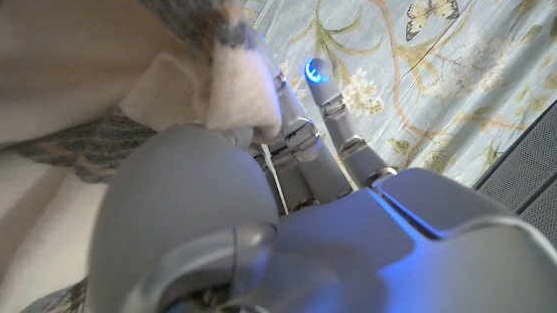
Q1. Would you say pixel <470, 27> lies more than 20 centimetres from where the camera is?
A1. Yes

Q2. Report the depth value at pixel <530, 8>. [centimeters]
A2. Approximately 33.3 centimetres

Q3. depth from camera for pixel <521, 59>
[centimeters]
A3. Approximately 36.0 centimetres

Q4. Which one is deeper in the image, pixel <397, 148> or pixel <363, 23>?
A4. Pixel <397, 148>

